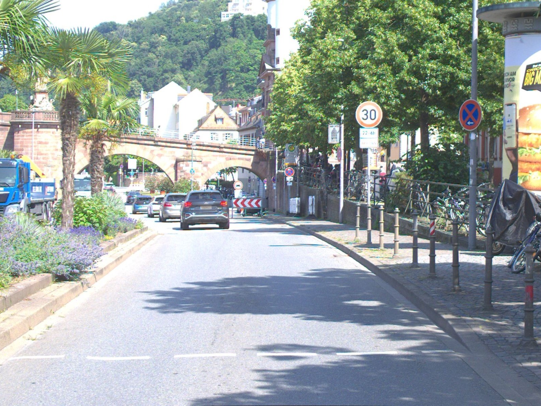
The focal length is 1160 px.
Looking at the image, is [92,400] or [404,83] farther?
[404,83]

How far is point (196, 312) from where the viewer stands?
44.1ft

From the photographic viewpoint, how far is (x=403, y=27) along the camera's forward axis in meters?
33.3

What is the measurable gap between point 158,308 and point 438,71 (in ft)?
65.1

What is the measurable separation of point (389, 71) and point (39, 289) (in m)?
20.0

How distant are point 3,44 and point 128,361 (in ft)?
21.4

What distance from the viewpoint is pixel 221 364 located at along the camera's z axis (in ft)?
31.6

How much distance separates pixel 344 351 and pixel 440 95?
27936mm

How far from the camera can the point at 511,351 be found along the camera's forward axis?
398 inches

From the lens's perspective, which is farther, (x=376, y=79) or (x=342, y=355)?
(x=376, y=79)

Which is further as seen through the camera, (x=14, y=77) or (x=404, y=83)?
(x=404, y=83)

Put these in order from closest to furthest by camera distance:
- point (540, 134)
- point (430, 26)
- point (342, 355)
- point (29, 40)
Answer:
1. point (342, 355)
2. point (29, 40)
3. point (540, 134)
4. point (430, 26)

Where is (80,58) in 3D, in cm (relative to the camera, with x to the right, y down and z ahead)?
(-381, -288, 2328)

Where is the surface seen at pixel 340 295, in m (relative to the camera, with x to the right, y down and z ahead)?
(0.93, 1.22, 15.37)

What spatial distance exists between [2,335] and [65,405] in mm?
2698

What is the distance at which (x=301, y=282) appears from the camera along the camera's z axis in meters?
17.1

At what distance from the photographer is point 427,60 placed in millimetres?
31990

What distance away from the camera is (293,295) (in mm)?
15319

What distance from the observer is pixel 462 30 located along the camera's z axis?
33608 mm

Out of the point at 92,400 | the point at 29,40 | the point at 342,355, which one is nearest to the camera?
the point at 92,400

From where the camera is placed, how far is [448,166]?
114 ft

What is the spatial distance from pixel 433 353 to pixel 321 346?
1110 mm

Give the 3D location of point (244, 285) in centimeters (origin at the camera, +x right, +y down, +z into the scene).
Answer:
(-37, 119, 1688)
